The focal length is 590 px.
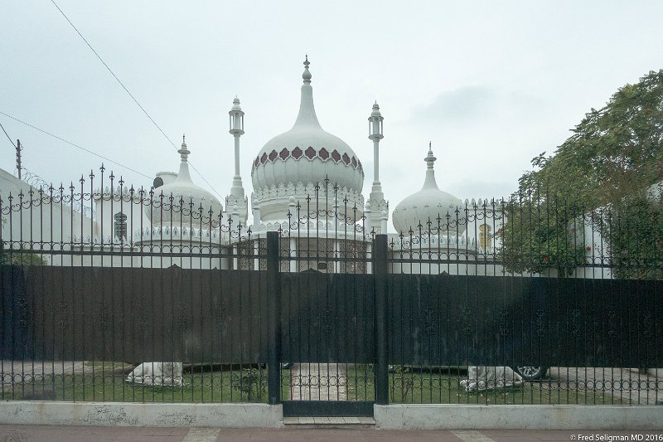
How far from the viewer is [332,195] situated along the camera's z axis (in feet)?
60.9

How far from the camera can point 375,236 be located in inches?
297

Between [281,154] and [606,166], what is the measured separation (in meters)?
9.52

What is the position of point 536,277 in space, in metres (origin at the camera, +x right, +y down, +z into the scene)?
(2.65, 0.73, 7.64)

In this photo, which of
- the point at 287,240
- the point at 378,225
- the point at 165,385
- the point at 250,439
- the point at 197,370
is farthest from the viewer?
the point at 378,225

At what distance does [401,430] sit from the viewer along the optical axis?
7.25 metres

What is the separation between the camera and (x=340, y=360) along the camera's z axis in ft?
24.5

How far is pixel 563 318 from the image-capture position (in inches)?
304

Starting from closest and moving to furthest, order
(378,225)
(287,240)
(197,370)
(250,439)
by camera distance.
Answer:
1. (250,439)
2. (197,370)
3. (287,240)
4. (378,225)

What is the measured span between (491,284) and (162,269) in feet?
13.7

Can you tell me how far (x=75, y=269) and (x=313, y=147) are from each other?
12162 mm

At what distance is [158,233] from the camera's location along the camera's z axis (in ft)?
54.6

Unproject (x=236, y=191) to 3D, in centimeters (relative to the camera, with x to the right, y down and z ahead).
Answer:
(-346, -106, 2153)

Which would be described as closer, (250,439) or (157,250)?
(250,439)

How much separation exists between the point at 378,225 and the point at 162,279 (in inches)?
471

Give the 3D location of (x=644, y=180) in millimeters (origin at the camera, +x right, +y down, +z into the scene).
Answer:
(6094, -791, 11508)

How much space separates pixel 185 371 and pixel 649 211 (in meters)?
8.16

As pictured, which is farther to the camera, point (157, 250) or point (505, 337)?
point (157, 250)

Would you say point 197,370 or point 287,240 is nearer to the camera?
point 197,370

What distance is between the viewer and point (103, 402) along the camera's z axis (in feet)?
23.5

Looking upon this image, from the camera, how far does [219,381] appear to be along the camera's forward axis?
10.2 meters

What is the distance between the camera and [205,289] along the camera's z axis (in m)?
7.46

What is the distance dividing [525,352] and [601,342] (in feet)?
3.37
